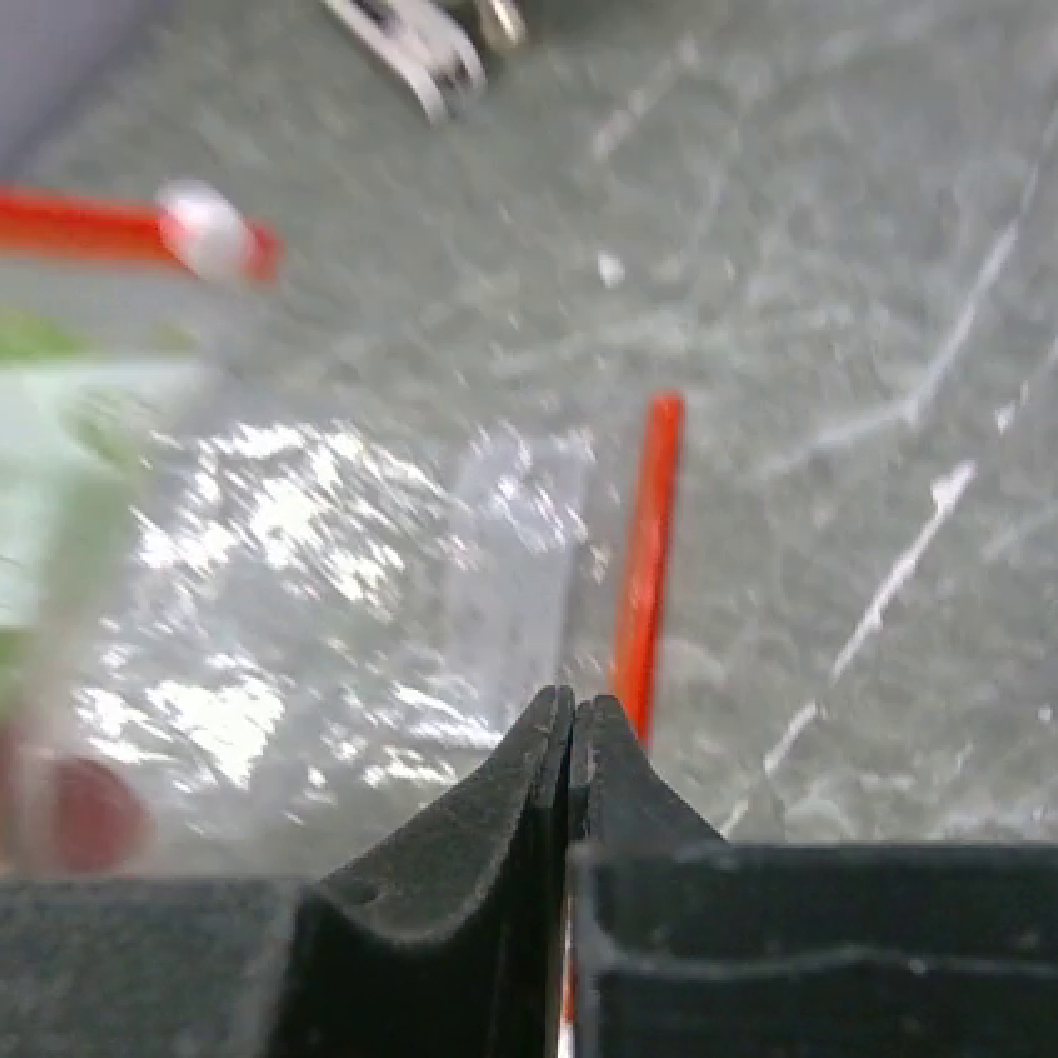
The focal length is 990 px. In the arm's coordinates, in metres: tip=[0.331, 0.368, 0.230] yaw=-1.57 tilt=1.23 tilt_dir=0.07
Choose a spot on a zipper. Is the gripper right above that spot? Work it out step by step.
Zipper: pixel (649, 556)
Where the gripper would land: (728, 843)
Offset right in the picture: about -0.028 m
Offset up in the picture: about 0.111 m
Picture right, in the arm's axes = (cos(yaw), sin(yaw)) = (cos(-1.57), sin(-1.57)) = (0.001, -1.000)
Picture up, in the arm's axes = (-sin(yaw), cos(yaw)) = (1.000, 0.001)
Move = offset right * picture right + offset up * picture up = -0.028 * (0.001, -1.000) + 0.111 * (1.000, 0.001) = (0.111, 0.028) m
Goal = tip + move = (0.331, 0.368) + (0.111, 0.028) = (0.442, 0.396) m
Length of the move = sqrt(0.111^2 + 0.028^2) = 0.114 m
Lined up (within 0.02 m)? 0.114 >= 0.02, so no
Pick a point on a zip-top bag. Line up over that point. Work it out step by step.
Zip-top bag: pixel (311, 614)
Where the gripper would land: (728, 843)
Offset right in the picture: about -0.170 m
Offset up in the picture: about 0.094 m
Picture right, in the arm's axes = (cos(yaw), sin(yaw)) = (cos(-1.57), sin(-1.57)) = (0.001, -1.000)
Picture up, in the arm's axes = (-sin(yaw), cos(yaw)) = (1.000, 0.001)
Move = offset right * picture right + offset up * picture up = -0.170 * (0.001, -1.000) + 0.094 * (1.000, 0.001) = (0.094, 0.170) m
Goal = tip + move = (0.331, 0.368) + (0.094, 0.170) = (0.425, 0.538) m
Length of the move = sqrt(0.094^2 + 0.170^2) = 0.194 m
Already lined up (within 0.02 m)? 0.194 >= 0.02, so no
